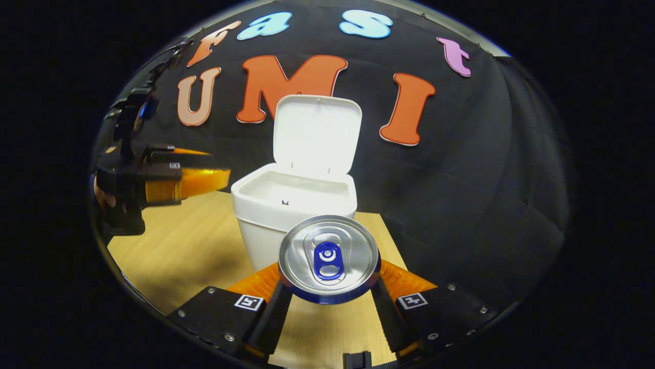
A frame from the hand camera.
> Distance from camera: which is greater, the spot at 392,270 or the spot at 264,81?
the spot at 264,81
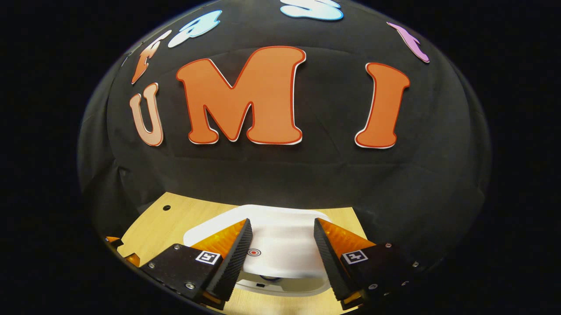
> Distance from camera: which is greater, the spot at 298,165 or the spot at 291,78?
the spot at 298,165
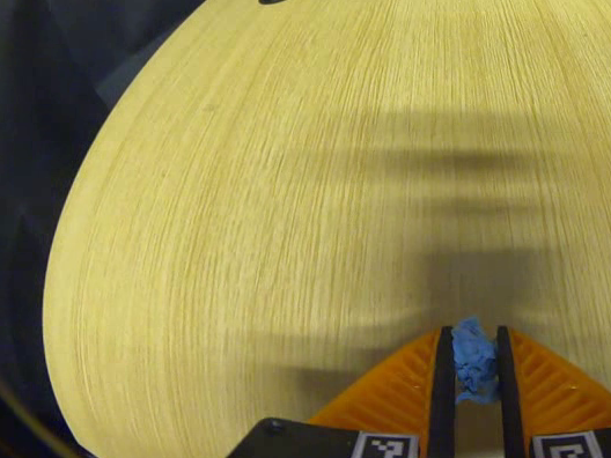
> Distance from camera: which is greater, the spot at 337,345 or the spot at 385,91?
the spot at 385,91
